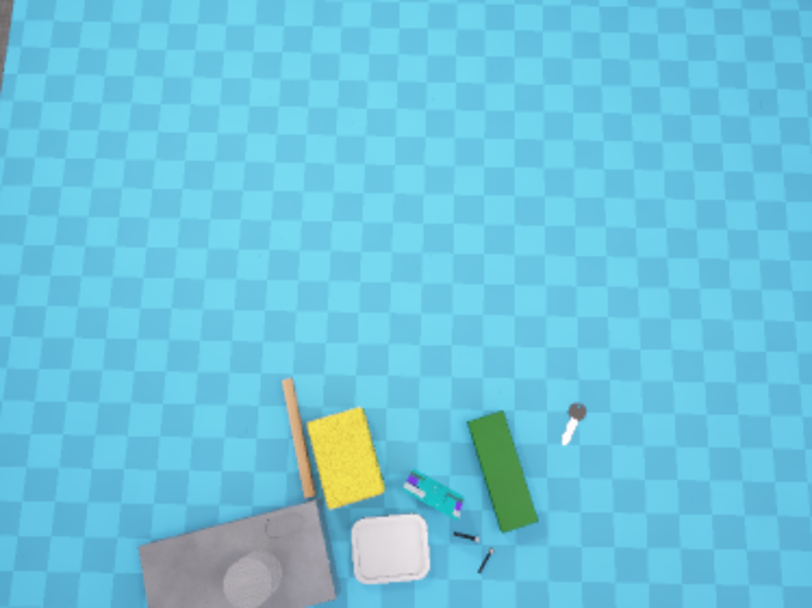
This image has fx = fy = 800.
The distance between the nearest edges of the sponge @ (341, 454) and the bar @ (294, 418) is 1cm.
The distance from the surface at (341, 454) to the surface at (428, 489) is 10cm.
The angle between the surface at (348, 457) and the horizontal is 0 deg.
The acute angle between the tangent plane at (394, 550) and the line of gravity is 90 deg.
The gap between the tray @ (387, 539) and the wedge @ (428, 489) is 2cm.
